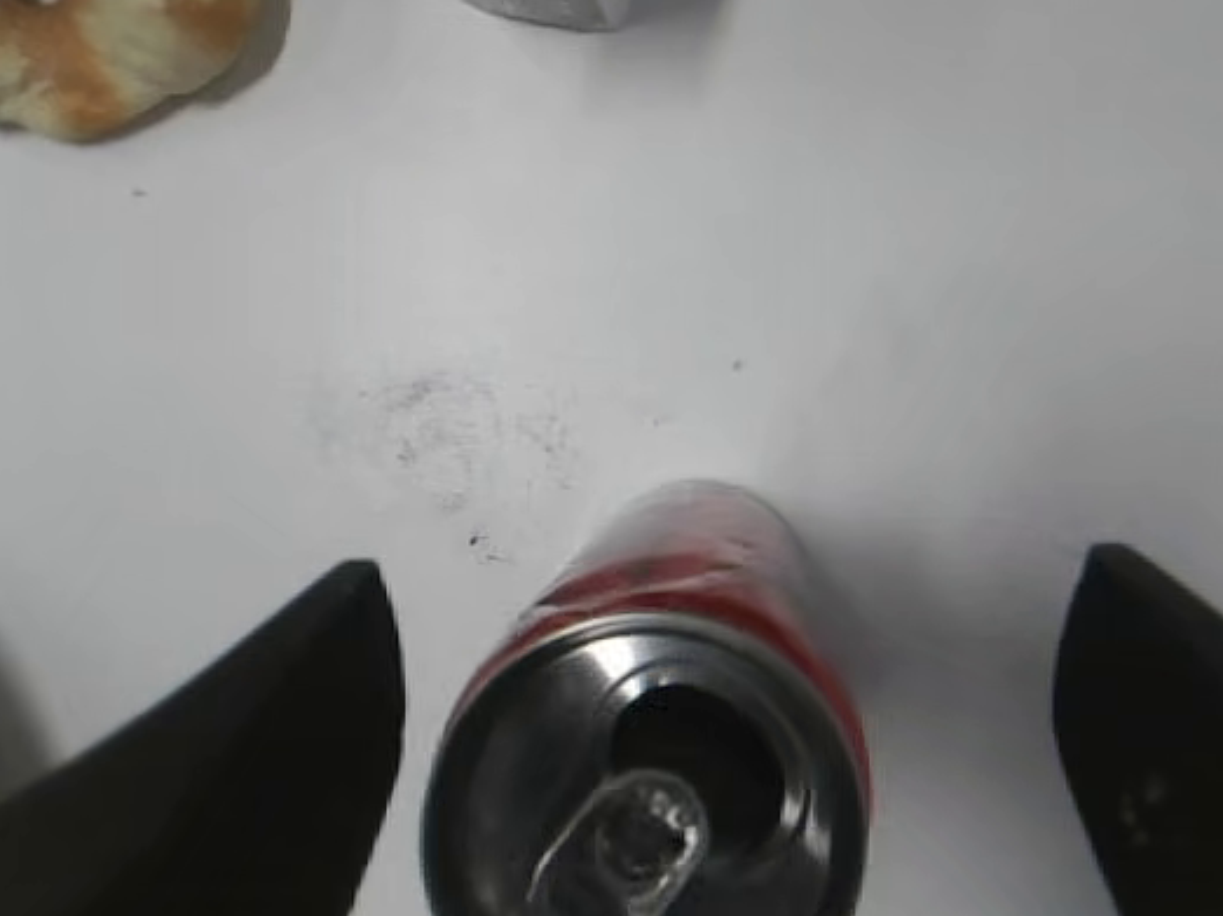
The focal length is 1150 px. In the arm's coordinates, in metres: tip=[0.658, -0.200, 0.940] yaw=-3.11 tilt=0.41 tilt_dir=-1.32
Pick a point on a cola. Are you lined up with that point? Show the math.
Cola: pixel (645, 776)
Spot straight below the gripper: (747, 616)
Gap right in the picture ≈ -0.012 m
Gap up in the picture ≈ -0.017 m
Picture right, in the arm's axes = (cos(yaw), sin(yaw)) = (cos(-3.11), sin(-3.11)) = (-1.000, -0.032)
Picture up, in the arm's axes = (-sin(yaw), cos(yaw)) = (0.032, -1.000)
Move = gap right * picture right + gap up * picture up = -0.012 * (-1.000, -0.032) + (-0.017) * (0.032, -1.000) = (0.011, 0.017) m
New position = tip + move = (0.658, -0.200) + (0.011, 0.017) = (0.669, -0.183) m
Distance to move = sqrt(0.011^2 + 0.017^2) = 0.02025 m
Lined up (within 0.02 m)? 0.02025 >= 0.02, so no
